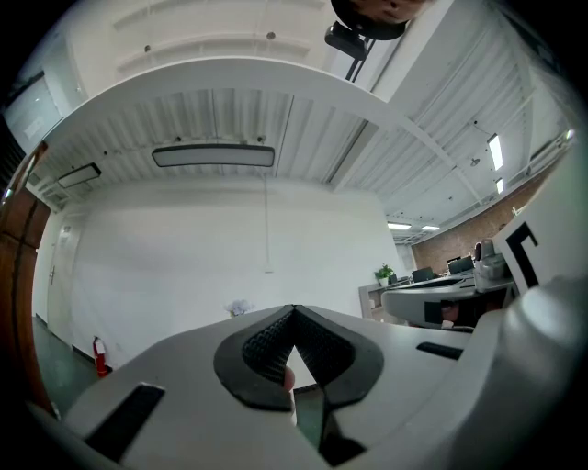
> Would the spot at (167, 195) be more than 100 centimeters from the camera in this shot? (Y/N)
Y.
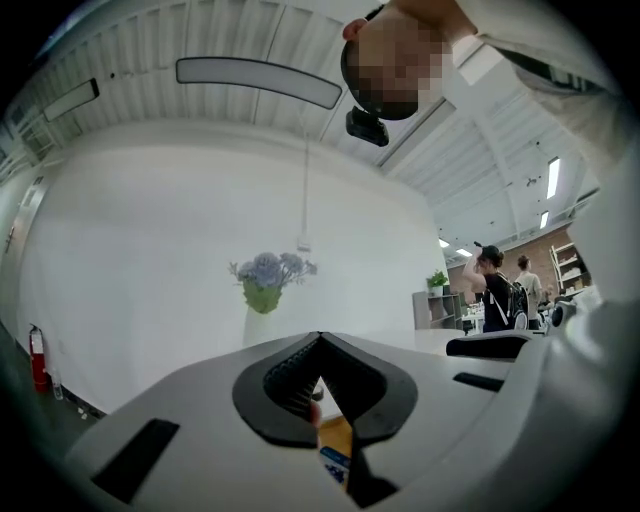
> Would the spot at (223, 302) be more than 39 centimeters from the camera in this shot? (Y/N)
Y.
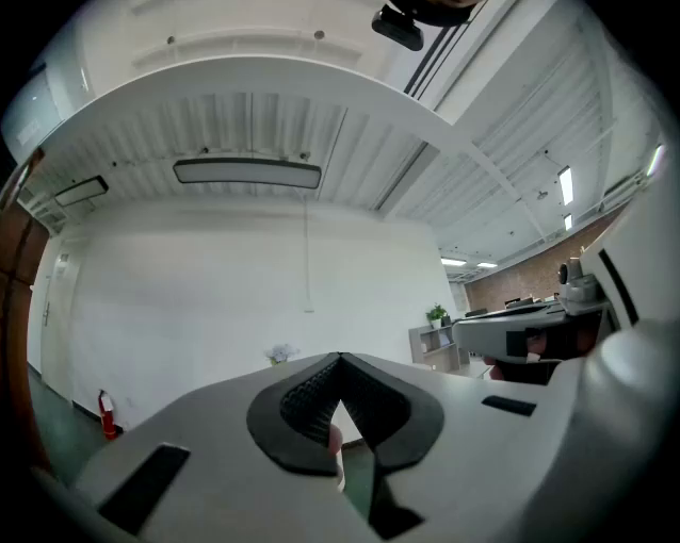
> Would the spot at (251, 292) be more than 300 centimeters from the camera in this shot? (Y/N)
N.
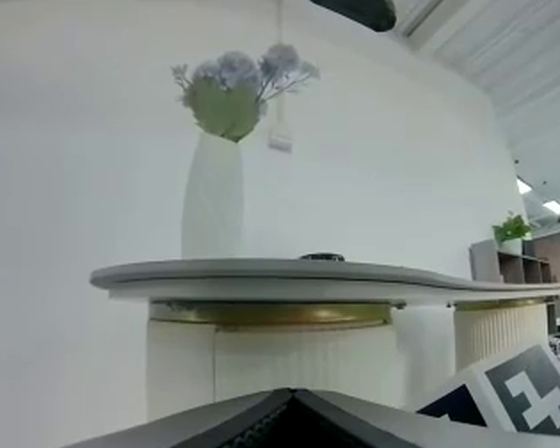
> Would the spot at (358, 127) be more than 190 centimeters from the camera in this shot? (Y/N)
N.
